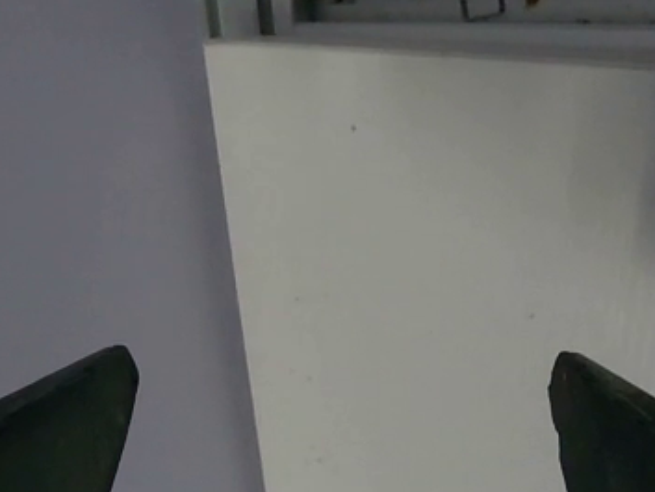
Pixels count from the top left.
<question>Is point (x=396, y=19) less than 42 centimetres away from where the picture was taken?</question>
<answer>yep</answer>
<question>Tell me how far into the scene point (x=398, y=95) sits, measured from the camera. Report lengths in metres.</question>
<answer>0.192 metres</answer>
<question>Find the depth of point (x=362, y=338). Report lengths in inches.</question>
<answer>9.3 inches</answer>
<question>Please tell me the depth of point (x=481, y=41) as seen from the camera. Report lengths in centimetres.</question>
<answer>18.3 centimetres</answer>
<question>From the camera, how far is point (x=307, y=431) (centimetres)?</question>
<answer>27.7 centimetres</answer>
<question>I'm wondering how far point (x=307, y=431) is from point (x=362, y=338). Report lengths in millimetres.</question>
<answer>61 millimetres</answer>
